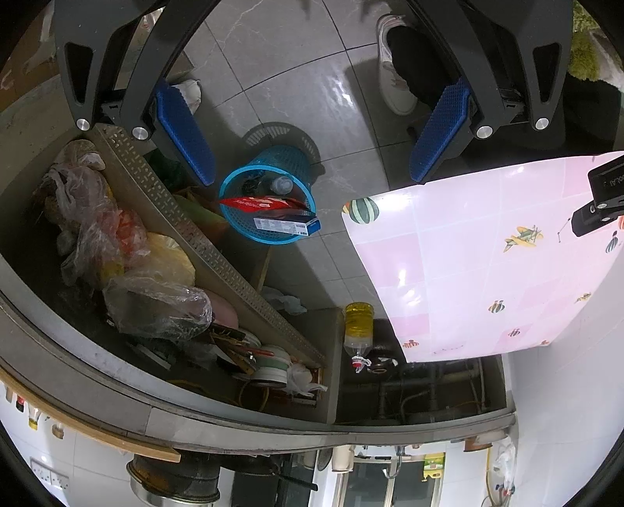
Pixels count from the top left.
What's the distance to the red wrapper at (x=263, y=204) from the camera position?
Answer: 57.7 centimetres.
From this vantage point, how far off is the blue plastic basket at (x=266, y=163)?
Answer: 51.9 centimetres.
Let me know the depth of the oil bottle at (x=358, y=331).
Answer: 121.3 centimetres.
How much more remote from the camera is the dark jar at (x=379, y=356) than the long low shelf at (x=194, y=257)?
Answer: 69.9 centimetres.
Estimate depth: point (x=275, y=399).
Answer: 105.8 centimetres.
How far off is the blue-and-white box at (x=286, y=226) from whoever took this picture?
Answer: 58.8 centimetres.
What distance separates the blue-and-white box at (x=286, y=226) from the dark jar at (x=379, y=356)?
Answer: 101.5 centimetres.
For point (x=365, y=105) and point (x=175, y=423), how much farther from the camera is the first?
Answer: 28.0 centimetres.
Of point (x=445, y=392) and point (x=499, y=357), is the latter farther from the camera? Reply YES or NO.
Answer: NO.
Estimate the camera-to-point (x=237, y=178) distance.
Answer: 57.2 centimetres.
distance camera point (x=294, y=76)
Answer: 50.6 centimetres.
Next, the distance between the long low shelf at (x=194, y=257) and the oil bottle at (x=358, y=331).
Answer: 96.1 centimetres.
